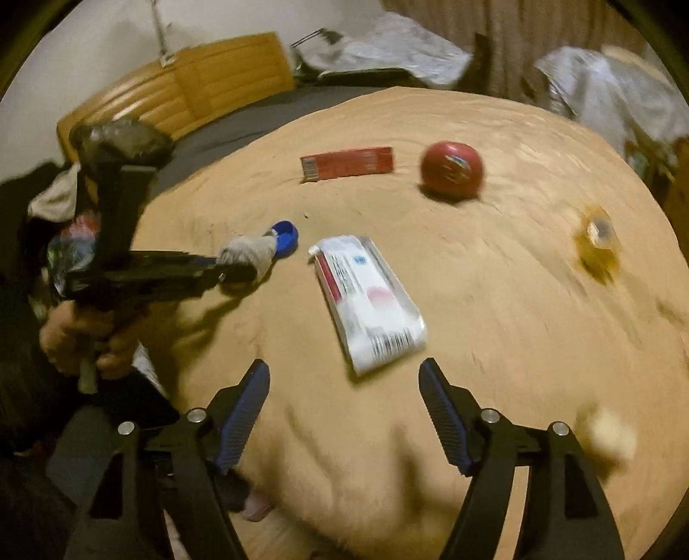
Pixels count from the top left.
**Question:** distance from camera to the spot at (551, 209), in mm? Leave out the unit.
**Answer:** 245

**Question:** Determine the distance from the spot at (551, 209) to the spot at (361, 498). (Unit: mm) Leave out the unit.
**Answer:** 361

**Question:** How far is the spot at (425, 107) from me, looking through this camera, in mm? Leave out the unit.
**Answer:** 646

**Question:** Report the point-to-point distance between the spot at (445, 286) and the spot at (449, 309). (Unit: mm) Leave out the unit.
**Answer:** 22

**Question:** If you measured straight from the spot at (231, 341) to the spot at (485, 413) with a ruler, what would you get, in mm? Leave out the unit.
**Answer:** 193

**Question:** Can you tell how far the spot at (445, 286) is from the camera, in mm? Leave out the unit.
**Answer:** 202

